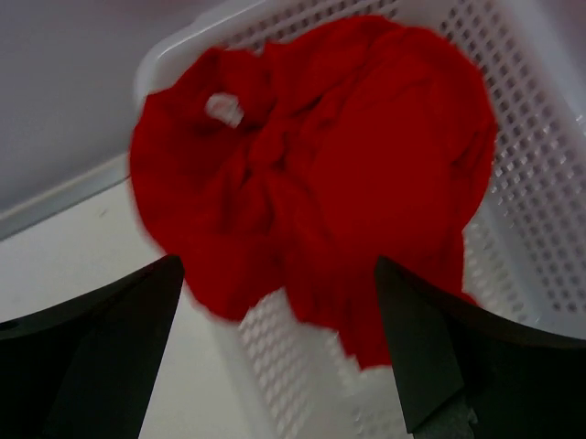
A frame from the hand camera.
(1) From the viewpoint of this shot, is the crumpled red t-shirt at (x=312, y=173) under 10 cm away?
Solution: no
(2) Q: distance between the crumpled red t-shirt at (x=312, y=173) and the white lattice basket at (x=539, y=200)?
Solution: It's about 167 mm.
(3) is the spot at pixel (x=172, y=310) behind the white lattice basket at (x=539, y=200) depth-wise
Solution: no
